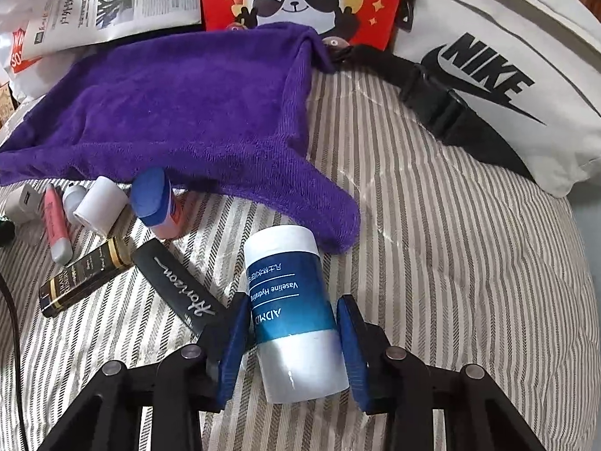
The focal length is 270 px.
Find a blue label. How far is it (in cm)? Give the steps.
Position in the image: (289, 299)
Endpoints: (281, 253), (296, 334)
Size in the image = √((296 - 281)² + (334 - 253)²) = 82 px
True size ≈ 3.2 cm
Distance = focal length × true size / size in the image = 270 × 3.2 / 82 = 10.5 cm
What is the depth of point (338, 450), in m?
0.098
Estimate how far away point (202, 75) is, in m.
0.239
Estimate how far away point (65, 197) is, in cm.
14.0
